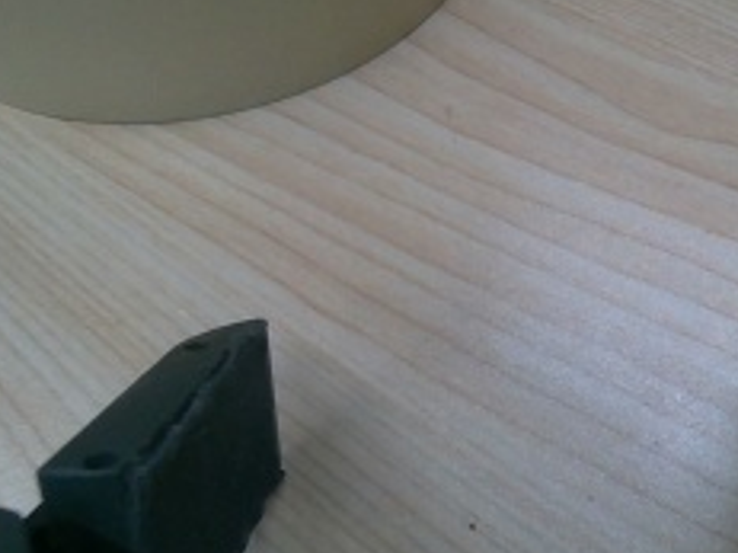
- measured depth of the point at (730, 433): 3.8 inches
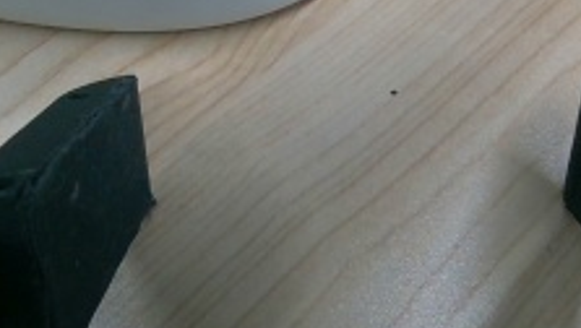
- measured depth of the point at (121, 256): 3.4 inches
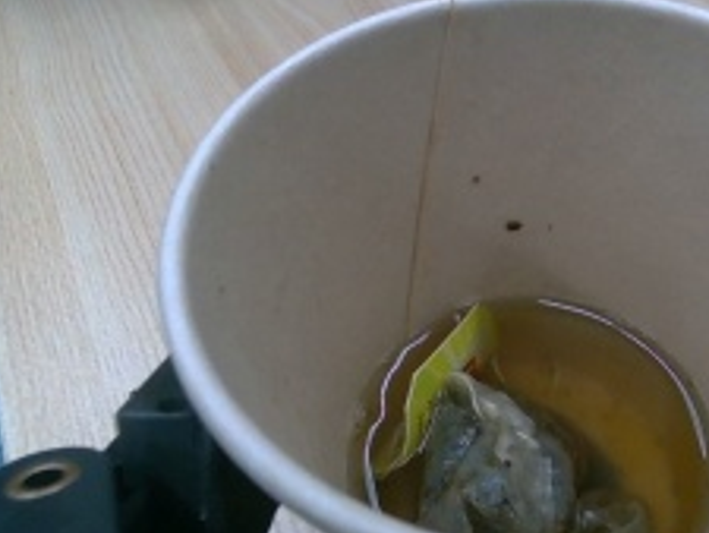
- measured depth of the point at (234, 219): 3.1 inches
